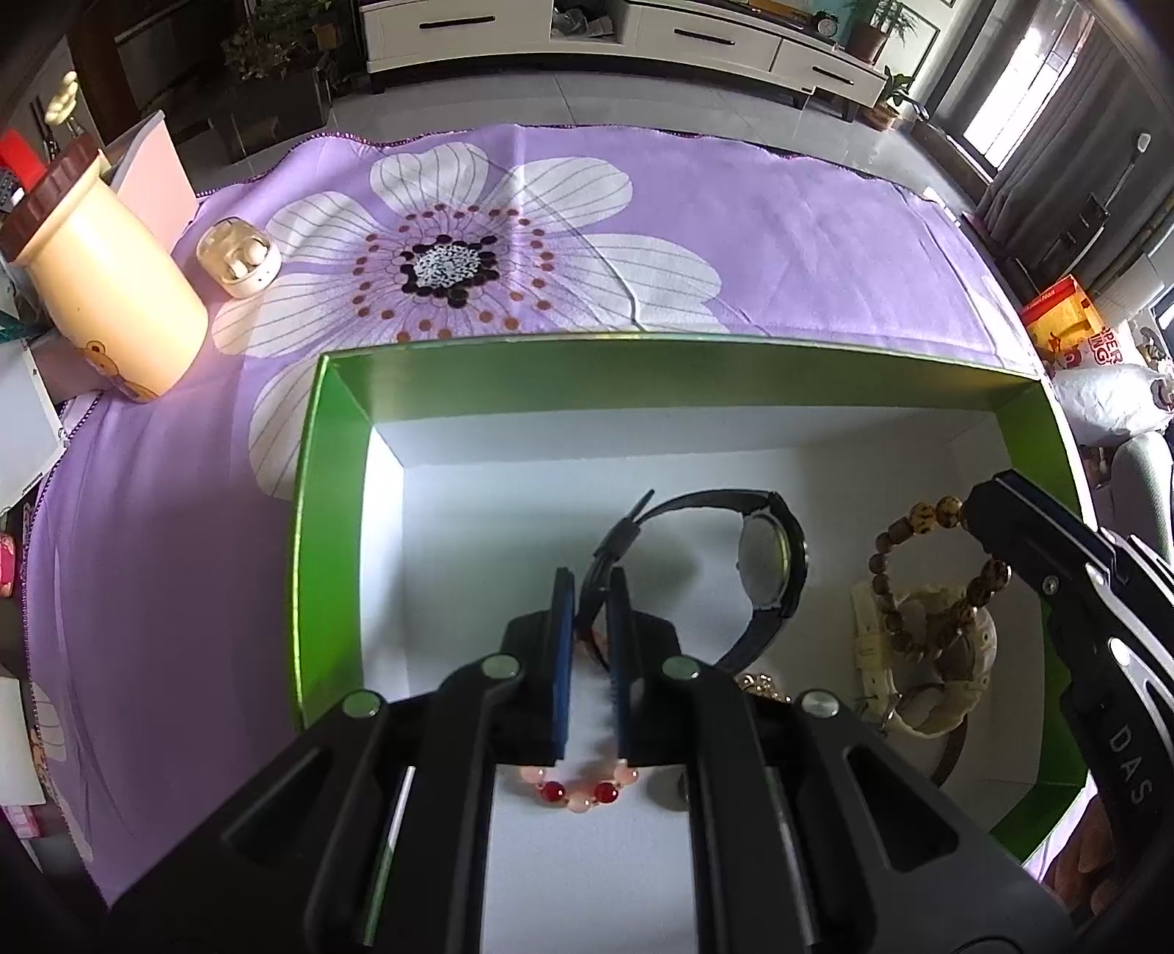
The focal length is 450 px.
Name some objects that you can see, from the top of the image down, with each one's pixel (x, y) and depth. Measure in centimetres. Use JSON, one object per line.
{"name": "small clear round container", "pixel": [238, 255], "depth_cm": 17.0}
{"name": "green box", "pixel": [413, 459], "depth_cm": 14.8}
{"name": "black wristwatch", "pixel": [772, 563], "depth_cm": 12.0}
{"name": "pink beaded bracelet", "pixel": [580, 799], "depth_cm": 11.9}

